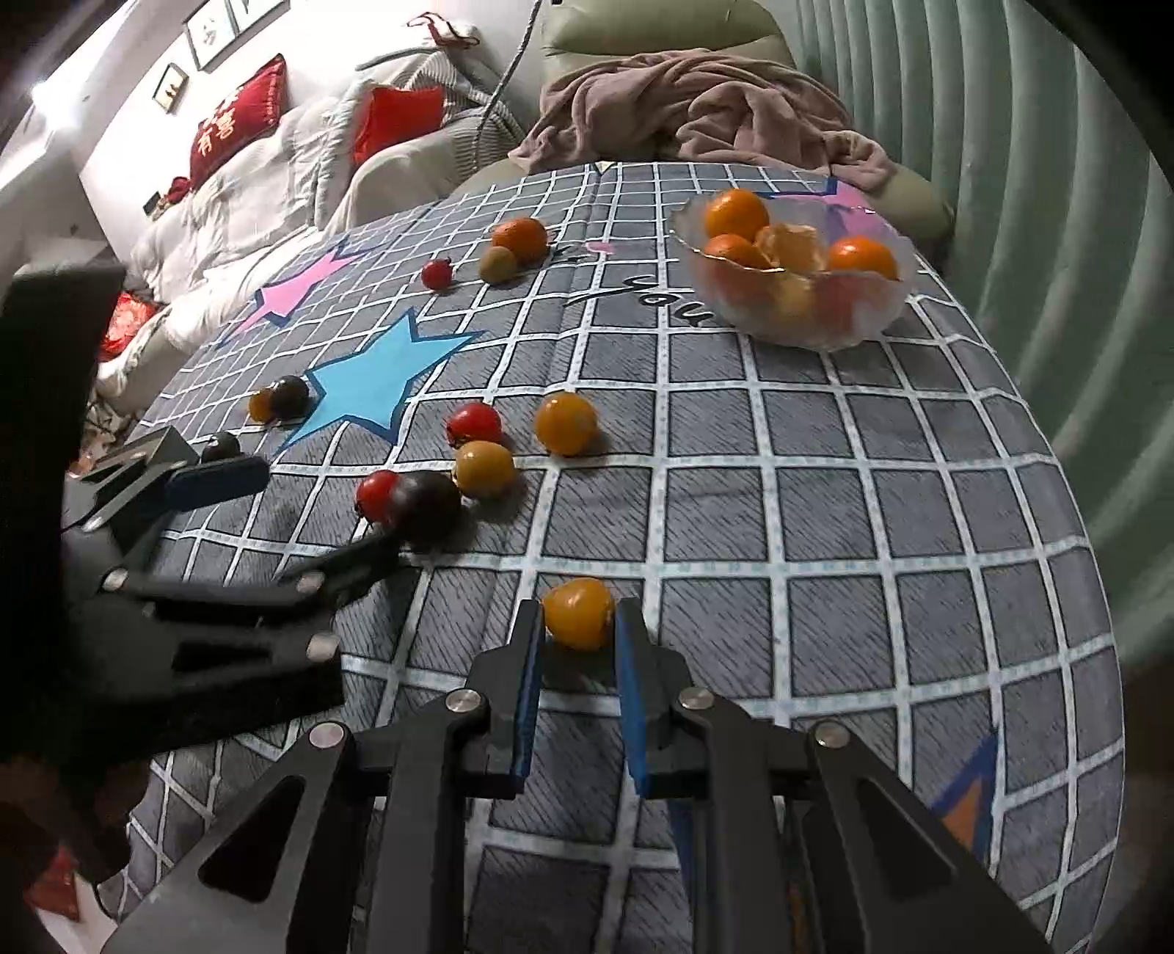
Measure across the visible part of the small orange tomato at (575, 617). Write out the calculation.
True span ≈ 2.0 cm
Edge pixels: (572, 649), (581, 577)
Span in pixels = √((581 - 572)² + (649 - 577)²) = 73 px
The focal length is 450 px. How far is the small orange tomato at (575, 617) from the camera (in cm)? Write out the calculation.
Depth = focal length · true span / span in pixels = 450 · 2.0 / 73 = 12.3 cm
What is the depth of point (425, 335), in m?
0.254
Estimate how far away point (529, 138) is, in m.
0.684
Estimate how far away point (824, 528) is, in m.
0.134
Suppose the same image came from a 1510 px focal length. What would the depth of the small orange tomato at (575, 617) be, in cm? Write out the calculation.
Depth = focal length · true span / span in pixels = 1510 · 2.0 / 73 = 41.4 cm
